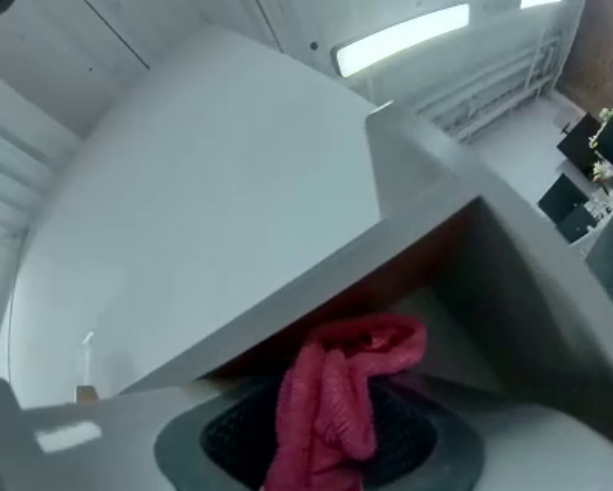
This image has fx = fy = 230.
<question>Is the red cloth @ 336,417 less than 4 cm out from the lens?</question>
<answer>no</answer>
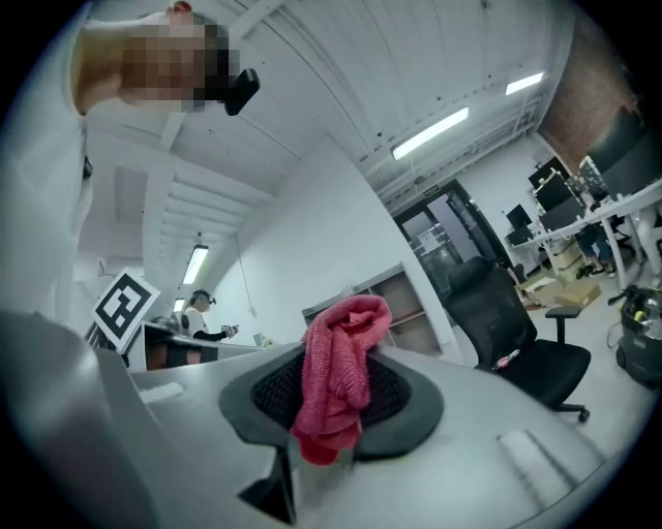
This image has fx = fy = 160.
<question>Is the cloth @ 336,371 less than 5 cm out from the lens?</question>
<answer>no</answer>
